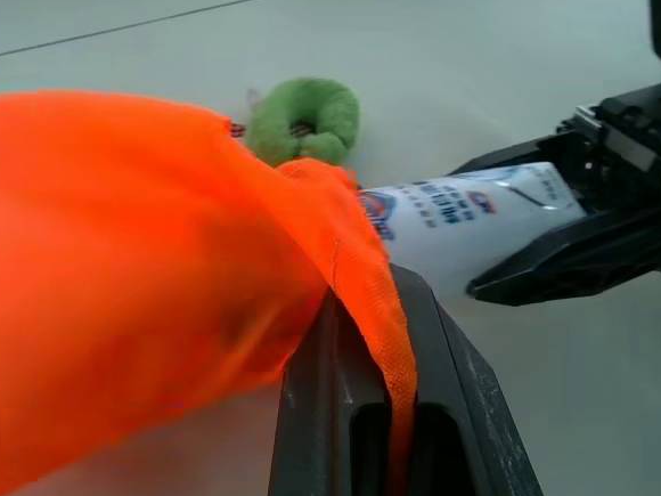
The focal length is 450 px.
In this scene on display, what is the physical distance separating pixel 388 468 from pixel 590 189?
5.83 inches

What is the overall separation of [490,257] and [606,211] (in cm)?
4.7

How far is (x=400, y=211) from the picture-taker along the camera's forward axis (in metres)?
0.130

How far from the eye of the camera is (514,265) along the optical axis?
141mm

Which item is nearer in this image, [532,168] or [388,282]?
[388,282]

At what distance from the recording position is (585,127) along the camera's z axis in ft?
0.545

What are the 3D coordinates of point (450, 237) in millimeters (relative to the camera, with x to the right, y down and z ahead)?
(36, -3, 135)

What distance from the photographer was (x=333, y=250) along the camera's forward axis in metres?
0.075

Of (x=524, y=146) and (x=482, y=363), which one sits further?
(x=524, y=146)

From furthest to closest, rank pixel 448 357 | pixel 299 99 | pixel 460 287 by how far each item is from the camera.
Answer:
pixel 299 99
pixel 460 287
pixel 448 357

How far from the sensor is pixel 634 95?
0.521 feet

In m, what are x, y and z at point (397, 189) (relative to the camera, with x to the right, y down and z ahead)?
(0.021, -0.018, 0.142)

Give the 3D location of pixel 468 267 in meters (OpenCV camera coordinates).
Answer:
(0.043, 0.006, 0.140)

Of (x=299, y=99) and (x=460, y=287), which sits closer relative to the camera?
(x=460, y=287)

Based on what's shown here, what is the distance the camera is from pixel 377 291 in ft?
0.227

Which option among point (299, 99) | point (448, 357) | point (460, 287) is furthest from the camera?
point (299, 99)

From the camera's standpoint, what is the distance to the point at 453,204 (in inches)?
5.52

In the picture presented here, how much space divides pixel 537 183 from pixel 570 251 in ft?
0.088

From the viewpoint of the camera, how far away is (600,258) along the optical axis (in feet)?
0.454

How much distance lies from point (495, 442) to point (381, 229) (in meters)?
0.072

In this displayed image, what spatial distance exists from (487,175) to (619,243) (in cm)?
4.6

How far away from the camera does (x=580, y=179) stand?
0.171 meters

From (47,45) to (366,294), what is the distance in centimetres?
27.2
